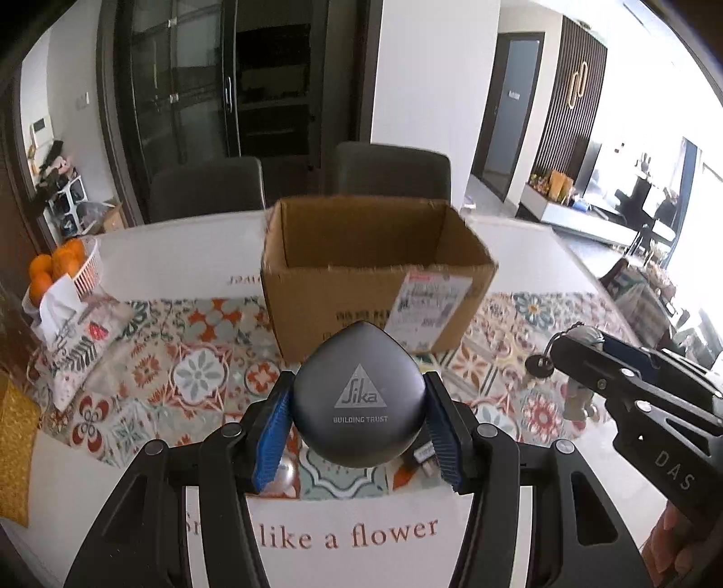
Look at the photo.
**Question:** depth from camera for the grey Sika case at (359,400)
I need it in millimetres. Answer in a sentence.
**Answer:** The grey Sika case at (359,400) lies at roughly 95 millimetres from the camera.

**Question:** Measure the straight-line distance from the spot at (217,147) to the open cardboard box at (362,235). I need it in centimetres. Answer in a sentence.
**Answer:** In the real scene, the spot at (217,147) and the open cardboard box at (362,235) are separated by 144.0 centimetres, point to point.

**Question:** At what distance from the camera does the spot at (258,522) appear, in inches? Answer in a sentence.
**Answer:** The camera is separated from the spot at (258,522) by 8.2 inches.

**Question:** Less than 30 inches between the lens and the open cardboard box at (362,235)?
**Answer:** yes

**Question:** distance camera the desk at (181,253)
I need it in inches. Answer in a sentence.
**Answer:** The desk at (181,253) is at a depth of 19.4 inches.

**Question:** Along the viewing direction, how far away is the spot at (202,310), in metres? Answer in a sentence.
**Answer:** The depth of the spot at (202,310) is 0.394 metres.

